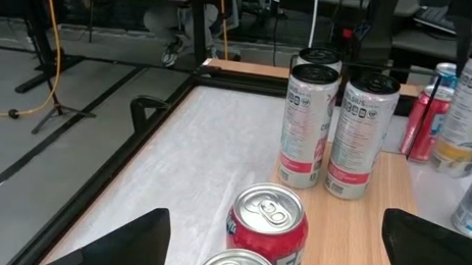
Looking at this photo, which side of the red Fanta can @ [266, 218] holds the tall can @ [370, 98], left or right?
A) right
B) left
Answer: A
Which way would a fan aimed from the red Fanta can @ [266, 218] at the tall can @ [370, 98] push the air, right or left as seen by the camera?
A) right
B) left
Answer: A
